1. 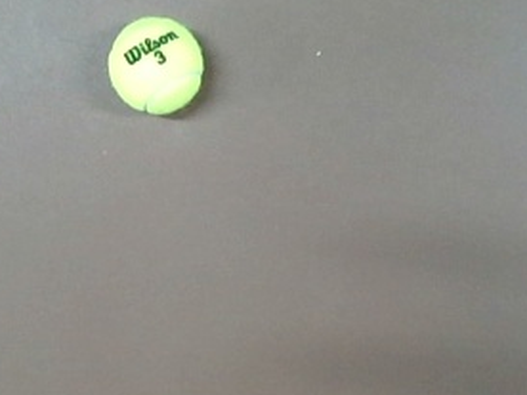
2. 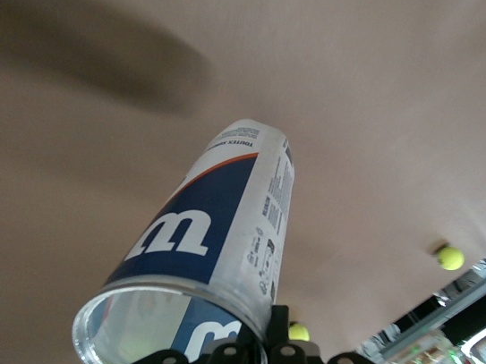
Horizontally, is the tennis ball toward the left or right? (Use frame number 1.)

left

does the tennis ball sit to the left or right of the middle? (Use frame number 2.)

right

